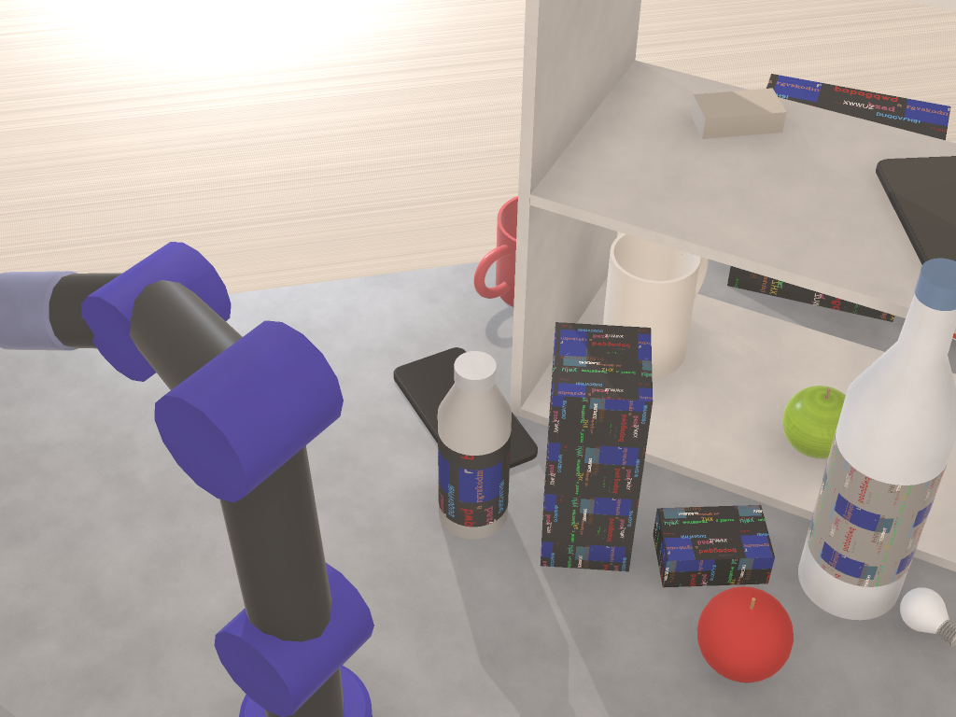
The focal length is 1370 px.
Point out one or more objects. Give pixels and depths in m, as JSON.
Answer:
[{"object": "bottle", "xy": [886, 461], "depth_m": 0.898}]

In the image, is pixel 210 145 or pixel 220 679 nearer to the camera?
pixel 220 679

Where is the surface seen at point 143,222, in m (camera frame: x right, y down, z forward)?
(-0.387, -0.157, 1.582)

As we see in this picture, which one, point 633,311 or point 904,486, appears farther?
point 633,311

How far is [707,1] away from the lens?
5.057 ft

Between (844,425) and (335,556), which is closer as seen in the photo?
(844,425)

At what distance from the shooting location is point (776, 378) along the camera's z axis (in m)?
1.184

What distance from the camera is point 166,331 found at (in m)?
0.810

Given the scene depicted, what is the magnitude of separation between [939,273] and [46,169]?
3.363 feet

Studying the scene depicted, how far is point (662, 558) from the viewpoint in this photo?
1.029 m

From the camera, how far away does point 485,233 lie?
5.583 ft

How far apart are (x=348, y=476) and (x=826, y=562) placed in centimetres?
38.0

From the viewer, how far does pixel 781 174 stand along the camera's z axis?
40.28 inches

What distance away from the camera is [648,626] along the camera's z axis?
1.006m

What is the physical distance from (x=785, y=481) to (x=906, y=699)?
20.3cm

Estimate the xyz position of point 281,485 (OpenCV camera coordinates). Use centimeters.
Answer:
(-10.5, 6.8, 73.3)

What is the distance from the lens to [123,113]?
1.481 metres

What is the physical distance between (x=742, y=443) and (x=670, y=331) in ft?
0.363
